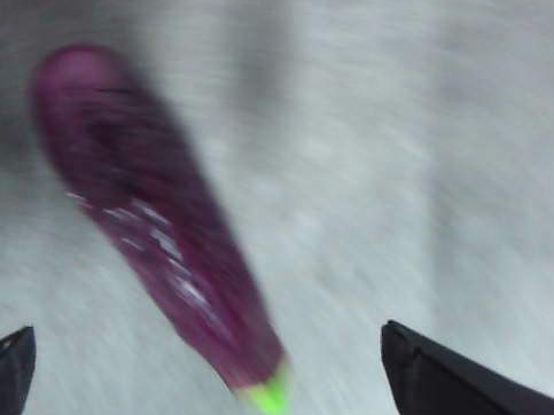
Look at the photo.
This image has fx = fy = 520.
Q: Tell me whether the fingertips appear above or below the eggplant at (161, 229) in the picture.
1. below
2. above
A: 1. below
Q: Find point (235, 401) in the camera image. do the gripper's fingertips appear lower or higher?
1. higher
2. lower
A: 1. higher
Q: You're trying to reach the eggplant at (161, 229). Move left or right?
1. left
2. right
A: 1. left
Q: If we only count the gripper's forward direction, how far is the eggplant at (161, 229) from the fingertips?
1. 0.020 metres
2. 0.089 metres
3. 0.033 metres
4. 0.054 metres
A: 4. 0.054 metres
